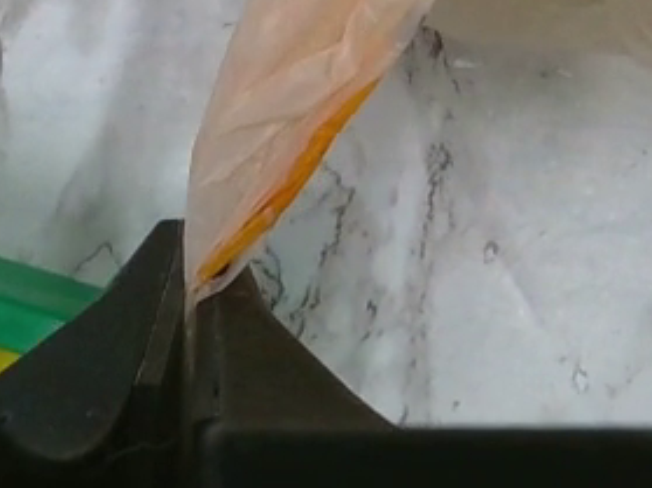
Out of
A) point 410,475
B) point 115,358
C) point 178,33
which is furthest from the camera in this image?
point 178,33

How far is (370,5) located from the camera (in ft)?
0.396

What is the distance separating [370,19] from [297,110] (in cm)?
1.6

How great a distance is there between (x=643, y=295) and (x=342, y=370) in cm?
8.4

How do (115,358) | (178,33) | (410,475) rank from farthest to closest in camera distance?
(178,33)
(115,358)
(410,475)

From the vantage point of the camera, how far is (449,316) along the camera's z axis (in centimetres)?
26.0

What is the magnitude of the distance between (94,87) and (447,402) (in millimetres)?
132

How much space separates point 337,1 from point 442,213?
0.138m

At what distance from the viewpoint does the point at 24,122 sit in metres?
0.246

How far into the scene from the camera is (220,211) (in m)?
0.119

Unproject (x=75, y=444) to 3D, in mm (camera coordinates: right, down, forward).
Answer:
(-18, 14, 66)

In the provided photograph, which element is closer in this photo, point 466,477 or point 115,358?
point 466,477

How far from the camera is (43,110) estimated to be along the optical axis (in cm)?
24.5

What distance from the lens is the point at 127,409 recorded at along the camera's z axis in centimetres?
7.9

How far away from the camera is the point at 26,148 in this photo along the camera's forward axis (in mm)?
247

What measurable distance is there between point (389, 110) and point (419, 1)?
12.2 cm

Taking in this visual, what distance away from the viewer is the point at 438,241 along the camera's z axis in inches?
10.00

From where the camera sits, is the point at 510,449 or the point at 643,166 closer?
the point at 510,449

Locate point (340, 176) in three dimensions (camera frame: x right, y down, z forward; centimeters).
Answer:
(0.3, -1.9, 24.9)

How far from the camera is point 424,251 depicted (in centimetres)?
25.5

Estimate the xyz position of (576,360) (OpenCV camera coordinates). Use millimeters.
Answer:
(68, 31, 263)
